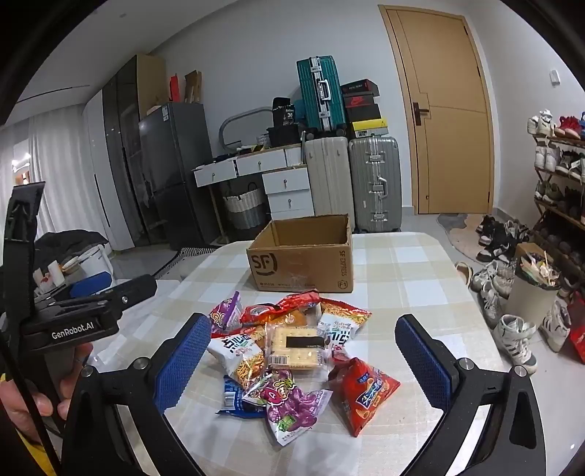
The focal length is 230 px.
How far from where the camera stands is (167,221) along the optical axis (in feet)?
7.292

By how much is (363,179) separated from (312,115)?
71.9 cm

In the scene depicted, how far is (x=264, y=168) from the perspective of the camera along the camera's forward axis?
180.8 centimetres

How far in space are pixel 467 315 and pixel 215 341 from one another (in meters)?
0.422

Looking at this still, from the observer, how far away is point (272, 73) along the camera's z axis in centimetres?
174.6

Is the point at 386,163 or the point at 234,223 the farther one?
the point at 234,223

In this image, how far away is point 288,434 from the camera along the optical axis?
0.192 metres

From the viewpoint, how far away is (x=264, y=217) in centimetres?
220.7

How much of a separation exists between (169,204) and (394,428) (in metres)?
2.589

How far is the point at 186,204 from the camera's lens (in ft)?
6.741

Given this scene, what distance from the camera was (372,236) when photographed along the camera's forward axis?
67.0cm

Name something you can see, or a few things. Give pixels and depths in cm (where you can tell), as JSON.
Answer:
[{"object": "clear cracker pack", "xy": [294, 348]}, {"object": "open cardboard box", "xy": [304, 264], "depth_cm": 44.0}, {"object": "red chip bag", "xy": [366, 394], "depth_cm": 20.6}]

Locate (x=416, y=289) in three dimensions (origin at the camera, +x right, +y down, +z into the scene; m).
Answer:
(0.233, 0.073, 0.418)

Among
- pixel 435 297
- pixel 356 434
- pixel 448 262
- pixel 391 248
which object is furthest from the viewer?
pixel 391 248

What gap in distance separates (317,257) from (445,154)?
7.567 ft

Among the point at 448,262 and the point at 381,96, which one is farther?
the point at 381,96

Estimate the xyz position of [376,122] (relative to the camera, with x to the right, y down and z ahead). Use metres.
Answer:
(0.641, -1.142, 1.643)

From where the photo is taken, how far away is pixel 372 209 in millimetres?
1859
